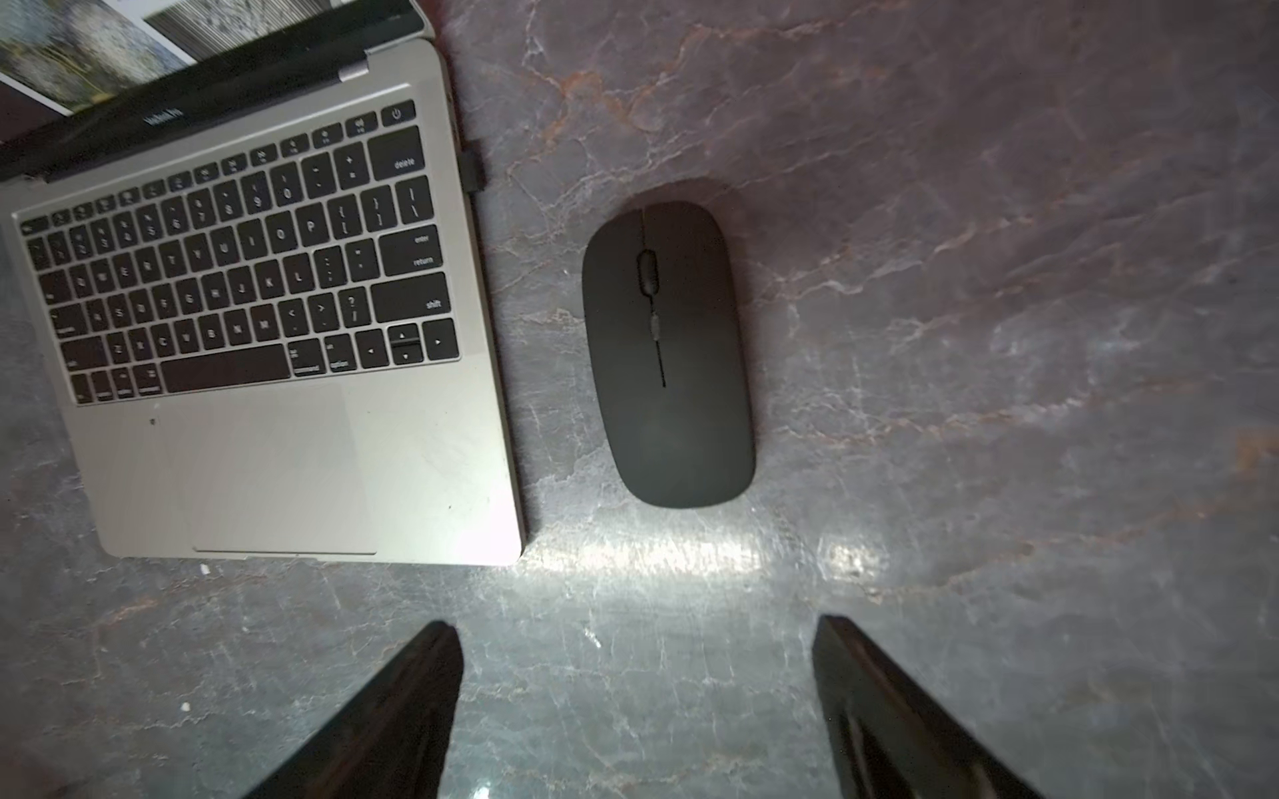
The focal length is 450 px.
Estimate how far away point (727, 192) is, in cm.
17.0
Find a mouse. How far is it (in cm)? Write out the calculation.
Location: (667, 353)
Edges: (647, 208), (689, 507)
Span in pixels = √((689 - 647)² + (507 - 208)²) = 302 px
Real span ≈ 11.0 cm
Depth = focal length · real span / span in pixels = 450 · 11.0 / 302 = 16.4 cm
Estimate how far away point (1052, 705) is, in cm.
17.2
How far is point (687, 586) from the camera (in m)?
0.202
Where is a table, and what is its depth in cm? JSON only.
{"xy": [968, 346], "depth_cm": 15.8}
